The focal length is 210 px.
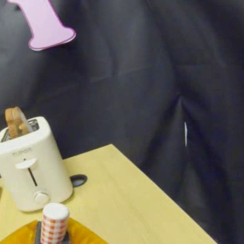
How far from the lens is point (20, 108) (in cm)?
61.7

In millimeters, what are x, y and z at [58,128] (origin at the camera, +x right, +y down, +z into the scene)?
(-214, 23, 681)

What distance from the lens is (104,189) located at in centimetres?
41.9

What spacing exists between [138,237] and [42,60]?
637 millimetres

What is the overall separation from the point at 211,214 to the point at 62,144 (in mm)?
717

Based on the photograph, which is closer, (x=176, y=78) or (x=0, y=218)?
(x=0, y=218)

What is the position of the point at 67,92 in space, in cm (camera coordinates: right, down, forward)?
(-18.0, -11.5, 68.1)

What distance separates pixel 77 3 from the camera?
65.2cm

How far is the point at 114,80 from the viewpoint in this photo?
0.74 m

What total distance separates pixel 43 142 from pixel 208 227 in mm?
859

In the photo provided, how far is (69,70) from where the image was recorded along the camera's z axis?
674mm

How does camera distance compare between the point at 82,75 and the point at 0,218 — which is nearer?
the point at 0,218

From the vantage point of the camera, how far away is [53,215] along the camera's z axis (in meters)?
0.08

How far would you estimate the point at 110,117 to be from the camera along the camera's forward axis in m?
0.76

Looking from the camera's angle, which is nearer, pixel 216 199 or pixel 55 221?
pixel 55 221

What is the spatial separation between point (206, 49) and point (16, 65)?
2.034 ft

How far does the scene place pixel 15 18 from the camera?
1.868 feet

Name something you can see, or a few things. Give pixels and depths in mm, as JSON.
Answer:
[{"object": "white toaster", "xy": [31, 168], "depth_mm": 331}, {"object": "spoon", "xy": [53, 229], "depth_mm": 83}]
